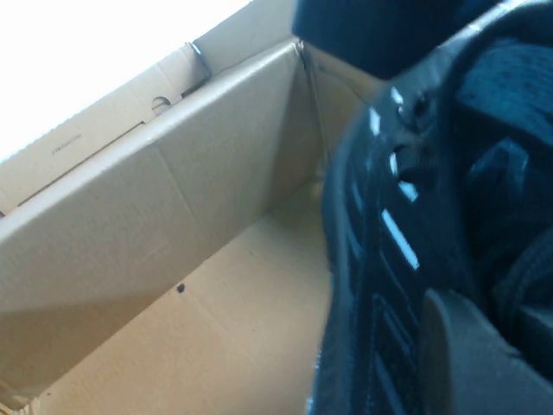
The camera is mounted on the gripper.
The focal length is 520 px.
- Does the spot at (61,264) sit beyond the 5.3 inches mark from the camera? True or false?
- True
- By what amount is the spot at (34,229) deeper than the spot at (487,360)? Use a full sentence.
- The spot at (34,229) sits deeper in the scene than the spot at (487,360), by 8.7 inches.
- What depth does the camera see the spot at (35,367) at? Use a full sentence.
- The camera depth at the spot at (35,367) is 13.3 inches.
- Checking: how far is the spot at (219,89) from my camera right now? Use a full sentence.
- From the viewpoint of this photo, the spot at (219,89) is 14.6 inches away.
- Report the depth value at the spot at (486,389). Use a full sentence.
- The photo places the spot at (486,389) at a depth of 3.0 inches.
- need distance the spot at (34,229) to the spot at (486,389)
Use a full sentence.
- The vector from the spot at (34,229) to the spot at (486,389) has a length of 11.0 inches.
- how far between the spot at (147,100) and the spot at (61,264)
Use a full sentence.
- Measured in 3D, the distance from the spot at (147,100) to the spot at (61,264) is 9.5 inches.
